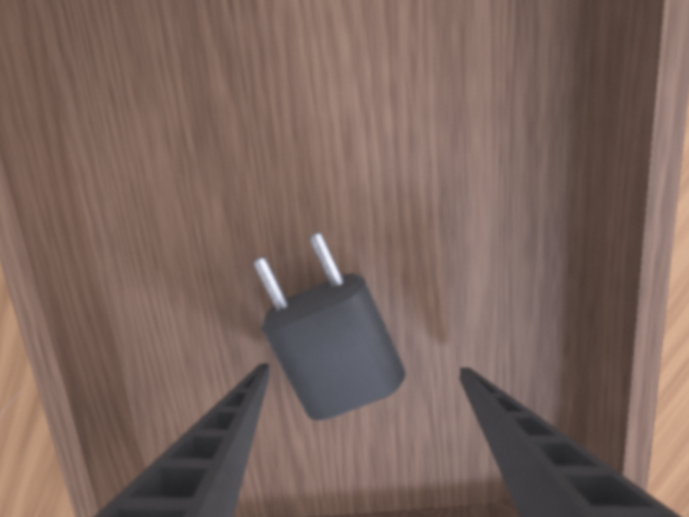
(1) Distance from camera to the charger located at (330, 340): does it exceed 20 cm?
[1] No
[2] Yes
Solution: [1] No
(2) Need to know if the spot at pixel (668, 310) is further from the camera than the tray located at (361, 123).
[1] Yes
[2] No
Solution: [1] Yes
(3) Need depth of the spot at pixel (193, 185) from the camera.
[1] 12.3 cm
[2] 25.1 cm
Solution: [1] 12.3 cm
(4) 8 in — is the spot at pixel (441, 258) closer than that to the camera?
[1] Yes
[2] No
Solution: [1] Yes
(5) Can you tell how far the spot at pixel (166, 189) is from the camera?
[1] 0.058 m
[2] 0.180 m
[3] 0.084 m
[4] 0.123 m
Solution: [4] 0.123 m
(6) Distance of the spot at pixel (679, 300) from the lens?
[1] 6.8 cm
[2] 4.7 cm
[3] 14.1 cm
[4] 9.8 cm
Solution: [3] 14.1 cm
